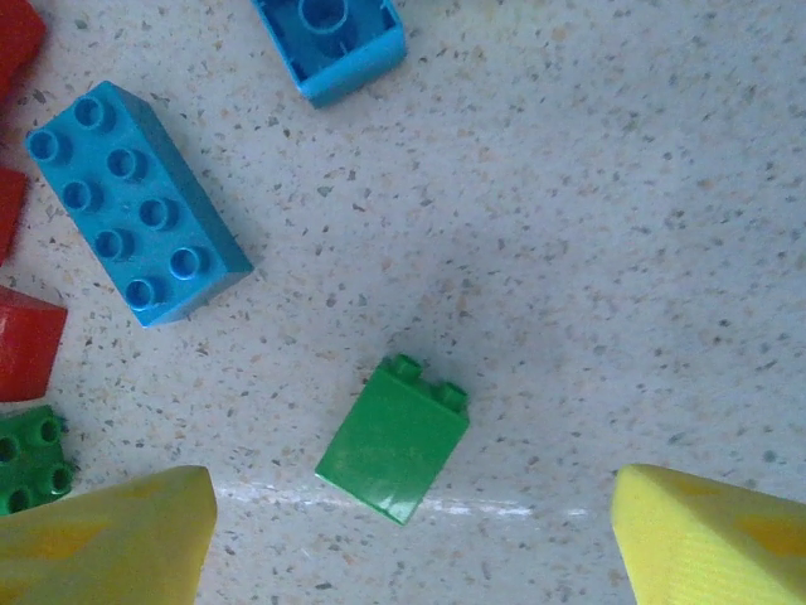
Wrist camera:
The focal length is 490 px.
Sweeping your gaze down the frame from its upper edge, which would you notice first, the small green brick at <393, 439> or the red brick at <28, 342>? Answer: the red brick
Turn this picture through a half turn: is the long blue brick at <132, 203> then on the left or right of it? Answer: right
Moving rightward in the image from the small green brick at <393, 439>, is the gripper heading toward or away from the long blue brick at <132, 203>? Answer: away from
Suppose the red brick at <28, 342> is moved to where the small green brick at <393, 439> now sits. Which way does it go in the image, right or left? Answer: right
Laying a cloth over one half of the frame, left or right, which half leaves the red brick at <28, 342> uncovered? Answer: right
